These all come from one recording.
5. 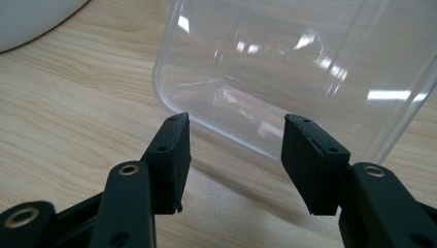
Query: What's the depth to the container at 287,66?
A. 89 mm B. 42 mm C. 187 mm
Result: C. 187 mm
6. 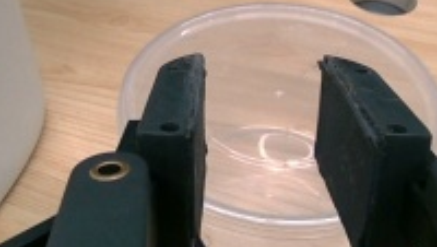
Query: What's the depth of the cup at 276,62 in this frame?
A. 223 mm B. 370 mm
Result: A. 223 mm
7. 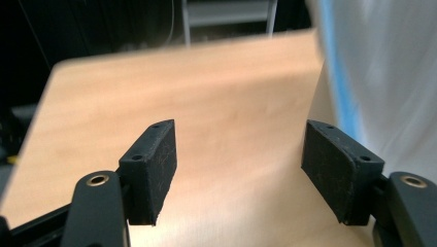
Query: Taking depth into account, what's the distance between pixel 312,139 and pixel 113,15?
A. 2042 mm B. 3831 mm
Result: A. 2042 mm
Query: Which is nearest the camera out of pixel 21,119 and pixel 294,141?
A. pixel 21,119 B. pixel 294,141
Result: B. pixel 294,141
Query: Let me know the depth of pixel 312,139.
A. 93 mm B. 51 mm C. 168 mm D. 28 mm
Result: A. 93 mm
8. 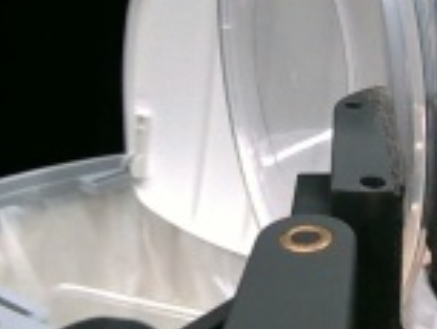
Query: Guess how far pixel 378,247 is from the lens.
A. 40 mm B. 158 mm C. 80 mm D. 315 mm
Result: C. 80 mm
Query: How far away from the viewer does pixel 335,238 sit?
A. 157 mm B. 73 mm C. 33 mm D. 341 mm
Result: B. 73 mm
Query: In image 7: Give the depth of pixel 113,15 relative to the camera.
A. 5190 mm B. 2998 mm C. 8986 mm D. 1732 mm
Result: D. 1732 mm
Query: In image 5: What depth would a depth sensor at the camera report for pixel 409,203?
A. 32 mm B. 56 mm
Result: B. 56 mm
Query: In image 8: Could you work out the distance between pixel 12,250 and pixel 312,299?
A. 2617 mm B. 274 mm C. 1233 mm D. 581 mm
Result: B. 274 mm
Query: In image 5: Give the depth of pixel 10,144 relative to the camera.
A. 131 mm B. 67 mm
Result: A. 131 mm
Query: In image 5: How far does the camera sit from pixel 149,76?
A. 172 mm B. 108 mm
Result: A. 172 mm
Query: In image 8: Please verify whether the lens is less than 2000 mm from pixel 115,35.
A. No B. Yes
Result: B. Yes
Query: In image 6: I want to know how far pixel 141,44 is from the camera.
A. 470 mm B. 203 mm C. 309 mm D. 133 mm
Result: C. 309 mm
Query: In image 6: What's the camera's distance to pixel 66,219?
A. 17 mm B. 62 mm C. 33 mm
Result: B. 62 mm
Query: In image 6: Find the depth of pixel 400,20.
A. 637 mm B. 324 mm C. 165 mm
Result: B. 324 mm
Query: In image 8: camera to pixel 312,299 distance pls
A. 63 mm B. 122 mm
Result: A. 63 mm
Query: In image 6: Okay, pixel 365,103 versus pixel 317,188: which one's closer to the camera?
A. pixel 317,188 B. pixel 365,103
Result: B. pixel 365,103
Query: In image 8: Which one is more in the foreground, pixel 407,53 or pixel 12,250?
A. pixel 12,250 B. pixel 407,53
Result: B. pixel 407,53
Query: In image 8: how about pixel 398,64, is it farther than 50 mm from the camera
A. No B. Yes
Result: B. Yes
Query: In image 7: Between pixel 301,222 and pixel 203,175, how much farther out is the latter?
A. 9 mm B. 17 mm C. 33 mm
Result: C. 33 mm
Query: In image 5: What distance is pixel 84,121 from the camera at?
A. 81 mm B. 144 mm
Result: B. 144 mm
